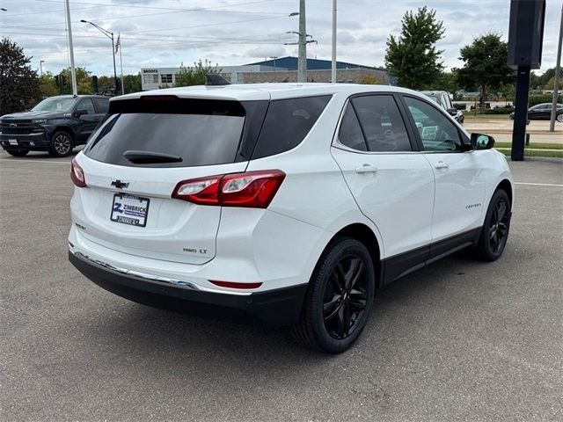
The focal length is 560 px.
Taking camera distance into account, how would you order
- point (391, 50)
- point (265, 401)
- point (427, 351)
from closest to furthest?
point (265, 401), point (427, 351), point (391, 50)

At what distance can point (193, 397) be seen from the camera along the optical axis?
3.15m

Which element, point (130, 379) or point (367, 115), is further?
point (367, 115)

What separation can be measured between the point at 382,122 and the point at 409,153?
34cm

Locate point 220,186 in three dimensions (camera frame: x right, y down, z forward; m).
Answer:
(-0.33, -0.13, 3.00)

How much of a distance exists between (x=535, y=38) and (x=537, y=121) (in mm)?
32962

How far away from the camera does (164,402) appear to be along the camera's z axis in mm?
3100

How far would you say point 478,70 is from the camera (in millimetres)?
55125

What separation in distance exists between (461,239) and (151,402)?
3.12 meters

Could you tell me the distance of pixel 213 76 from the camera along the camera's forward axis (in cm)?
406

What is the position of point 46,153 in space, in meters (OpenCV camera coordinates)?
(-7.78, -1.91, 18.45)

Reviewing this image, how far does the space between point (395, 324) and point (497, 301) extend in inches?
41.0

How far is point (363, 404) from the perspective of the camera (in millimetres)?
3059

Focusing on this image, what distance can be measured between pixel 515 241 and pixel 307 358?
12.8 ft

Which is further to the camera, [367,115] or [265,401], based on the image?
[367,115]

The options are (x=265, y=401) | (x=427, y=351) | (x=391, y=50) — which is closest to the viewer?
(x=265, y=401)

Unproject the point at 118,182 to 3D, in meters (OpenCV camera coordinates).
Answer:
(-0.98, -0.17, 3.36)

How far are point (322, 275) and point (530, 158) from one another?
42.8 ft

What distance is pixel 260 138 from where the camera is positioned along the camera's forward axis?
3160 mm

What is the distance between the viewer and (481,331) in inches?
157

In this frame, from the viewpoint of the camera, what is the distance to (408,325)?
411 centimetres

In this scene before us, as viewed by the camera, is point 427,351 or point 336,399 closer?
point 336,399

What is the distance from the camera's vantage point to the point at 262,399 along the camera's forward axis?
123 inches
